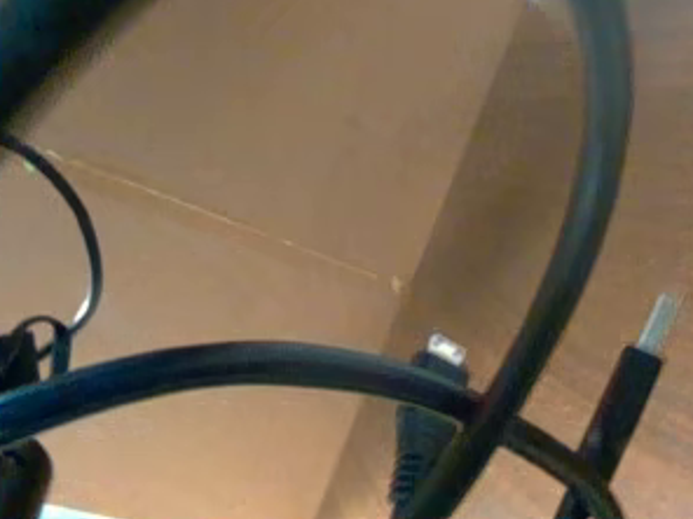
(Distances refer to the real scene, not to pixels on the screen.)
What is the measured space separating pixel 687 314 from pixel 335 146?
557 mm

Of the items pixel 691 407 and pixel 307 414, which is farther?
pixel 307 414

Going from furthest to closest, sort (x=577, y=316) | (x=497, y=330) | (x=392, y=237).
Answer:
(x=392, y=237)
(x=497, y=330)
(x=577, y=316)

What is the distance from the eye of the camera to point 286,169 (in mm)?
982

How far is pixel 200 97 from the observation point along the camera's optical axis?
0.942 metres

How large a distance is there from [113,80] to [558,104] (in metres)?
0.514

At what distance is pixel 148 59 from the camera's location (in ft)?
3.016

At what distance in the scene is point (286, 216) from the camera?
3.254 feet

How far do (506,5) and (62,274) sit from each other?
2.183ft

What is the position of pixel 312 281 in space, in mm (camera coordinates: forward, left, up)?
(1014, 43, -30)

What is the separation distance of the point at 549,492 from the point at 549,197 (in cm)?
31.0

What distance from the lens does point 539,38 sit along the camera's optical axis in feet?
3.066

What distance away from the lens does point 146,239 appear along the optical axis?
0.954 m

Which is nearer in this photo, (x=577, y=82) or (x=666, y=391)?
(x=666, y=391)

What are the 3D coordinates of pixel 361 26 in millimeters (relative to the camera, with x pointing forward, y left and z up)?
(977, -21, 294)

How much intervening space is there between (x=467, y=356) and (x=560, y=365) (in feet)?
0.562

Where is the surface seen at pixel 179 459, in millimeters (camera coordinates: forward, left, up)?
(1016, 223, -269)

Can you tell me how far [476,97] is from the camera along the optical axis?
3.367 feet

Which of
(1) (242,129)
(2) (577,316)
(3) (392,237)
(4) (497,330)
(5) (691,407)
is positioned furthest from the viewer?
(3) (392,237)

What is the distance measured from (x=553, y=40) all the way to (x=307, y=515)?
0.713 m

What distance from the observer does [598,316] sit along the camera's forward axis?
631 millimetres

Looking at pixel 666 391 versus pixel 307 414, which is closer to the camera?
pixel 666 391

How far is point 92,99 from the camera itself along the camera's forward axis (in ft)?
2.992
